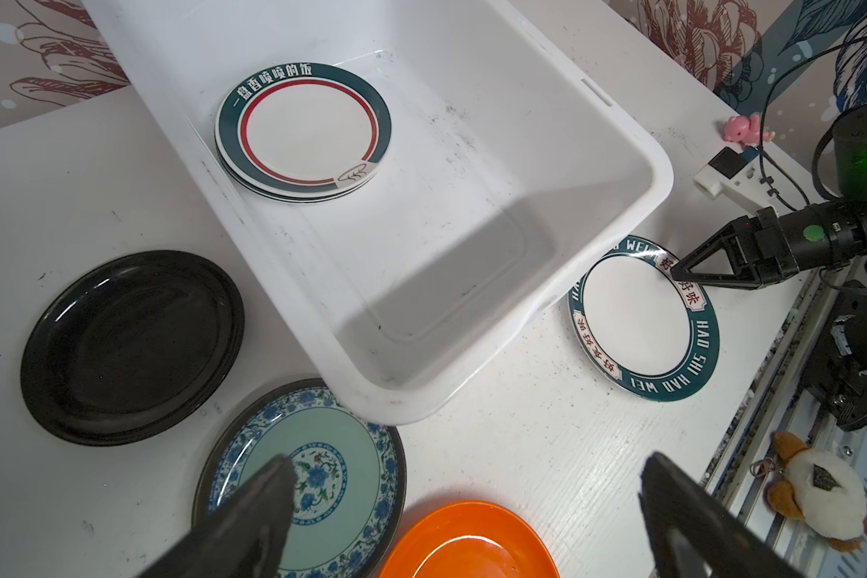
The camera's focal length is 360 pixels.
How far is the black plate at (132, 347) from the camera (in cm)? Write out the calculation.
True size ≈ 14.6 cm
Edges: (75, 282), (189, 414)
Size in the image = √((189 − 75)² + (414 − 282)²) = 174 px
Distance from the camera = focal length × true size ÷ size in the image = 360 × 14.6 ÷ 174 = 30.2 cm
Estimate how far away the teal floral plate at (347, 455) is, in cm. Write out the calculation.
True size ≈ 15.2 cm
Edges: (222, 435), (389, 543)
Size in the image = √((389 − 222)² + (543 − 435)²) = 199 px
Distance from the camera = focal length × true size ÷ size in the image = 360 × 15.2 ÷ 199 = 27.5 cm
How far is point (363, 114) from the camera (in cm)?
42.3
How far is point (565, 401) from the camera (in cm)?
35.5
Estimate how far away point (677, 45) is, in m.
0.685
